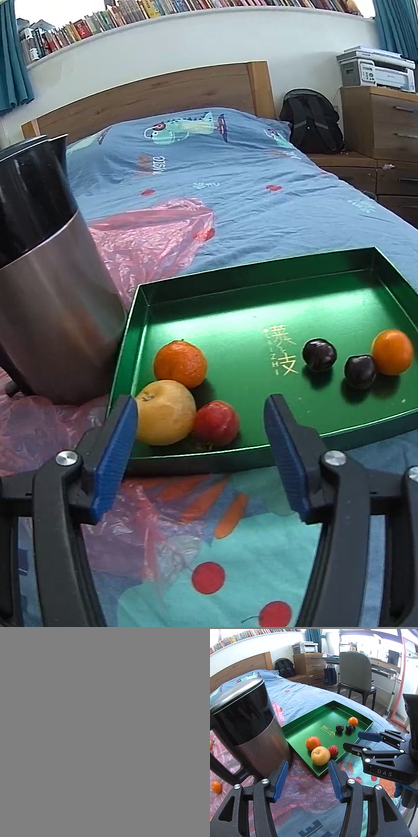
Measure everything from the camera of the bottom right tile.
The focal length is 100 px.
- Depth of the chair at [354, 675] from the viewer?
- about 90.5 cm
- If I'm looking through this camera, how far away is the spot at [333, 781]?
- about 9.0 cm
- How far is the chair at [354, 675] to the spot at [296, 657]?
- about 120.0 cm
- What is the depth value of the green tray at [300, 728]?
- about 37.6 cm
- What's the camera's distance to the small orange at [353, 721]?
- about 34.6 cm
